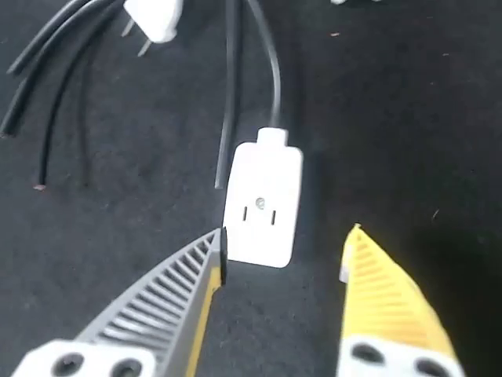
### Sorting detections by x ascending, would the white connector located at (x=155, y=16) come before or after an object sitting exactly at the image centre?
before

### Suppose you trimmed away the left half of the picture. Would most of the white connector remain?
no

